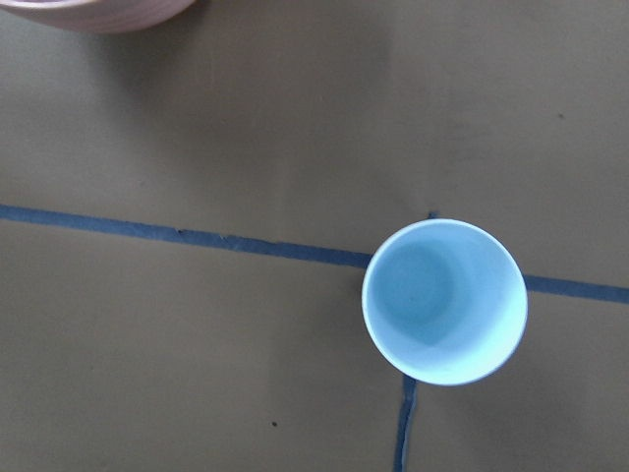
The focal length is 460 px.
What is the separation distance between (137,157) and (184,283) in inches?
3.60

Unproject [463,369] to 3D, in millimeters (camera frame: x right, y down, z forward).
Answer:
(73, 64, 224)

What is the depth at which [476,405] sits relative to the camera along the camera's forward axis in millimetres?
294

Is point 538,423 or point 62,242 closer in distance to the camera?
point 538,423

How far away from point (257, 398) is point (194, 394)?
0.04m

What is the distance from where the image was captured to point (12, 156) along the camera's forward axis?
0.32 meters

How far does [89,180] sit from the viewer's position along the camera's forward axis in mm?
313

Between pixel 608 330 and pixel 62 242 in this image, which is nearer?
pixel 608 330

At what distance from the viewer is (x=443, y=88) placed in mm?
300

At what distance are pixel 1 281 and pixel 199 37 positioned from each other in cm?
21.6

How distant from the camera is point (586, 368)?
291mm

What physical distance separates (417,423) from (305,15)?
0.915 feet

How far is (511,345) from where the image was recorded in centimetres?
21.2

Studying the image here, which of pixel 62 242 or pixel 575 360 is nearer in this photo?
pixel 575 360

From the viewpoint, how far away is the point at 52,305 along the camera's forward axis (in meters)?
0.31

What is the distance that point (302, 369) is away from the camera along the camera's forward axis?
30.1 cm

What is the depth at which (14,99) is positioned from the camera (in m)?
0.32

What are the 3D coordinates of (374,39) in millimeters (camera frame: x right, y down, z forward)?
(40, -132, 303)

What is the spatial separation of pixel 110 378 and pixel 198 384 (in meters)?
0.06

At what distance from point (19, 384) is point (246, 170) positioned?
0.21 meters

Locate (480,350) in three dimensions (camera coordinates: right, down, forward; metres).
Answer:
(0.083, 0.056, 0.230)
